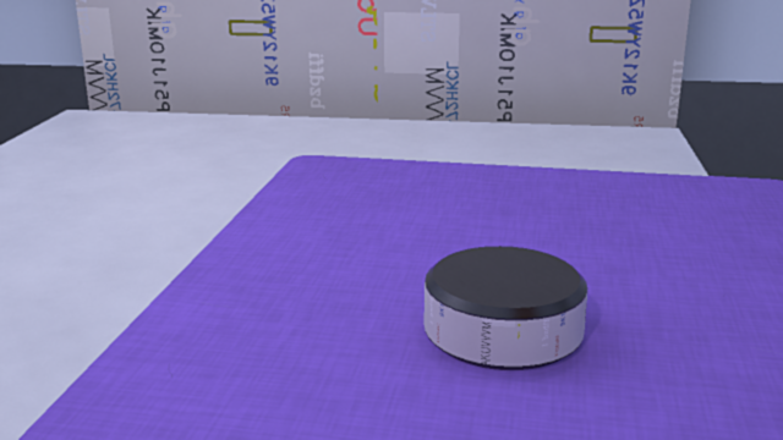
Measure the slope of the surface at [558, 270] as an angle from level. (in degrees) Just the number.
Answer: 0
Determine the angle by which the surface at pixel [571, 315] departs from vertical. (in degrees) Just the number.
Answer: 1
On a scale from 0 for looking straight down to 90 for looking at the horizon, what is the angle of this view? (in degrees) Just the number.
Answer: 69
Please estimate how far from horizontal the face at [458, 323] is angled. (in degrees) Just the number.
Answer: 90
